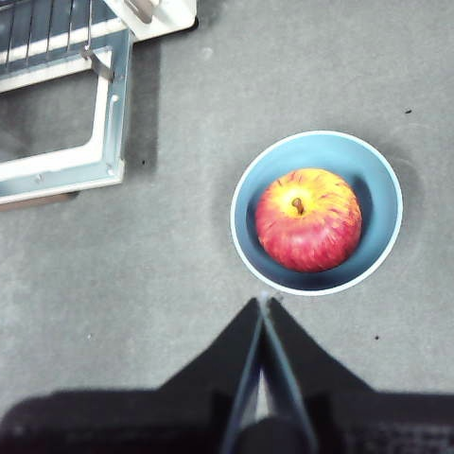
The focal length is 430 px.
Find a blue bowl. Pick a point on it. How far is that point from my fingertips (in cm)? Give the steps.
Where the fingertips would meet: pixel (264, 307), depth: about 13.4 cm
Blue bowl: pixel (319, 149), depth: about 32.6 cm
Ahead = object depth - fingertip depth = 32.6 - 13.4 = 19.2 cm
Right of the fingertips: about 4.2 cm
Down from the fingertips: about -8.4 cm
Total distance = sqrt(ahead^2 + right^2 + down^2) = sqrt(19.2^2 + 4.2^2 + (-8.4)^2) = 21.4 cm
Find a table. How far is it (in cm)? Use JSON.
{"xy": [427, 95], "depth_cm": 35.9}
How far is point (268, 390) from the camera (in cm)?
11.4
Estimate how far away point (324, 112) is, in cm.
38.1
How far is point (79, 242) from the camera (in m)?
0.412
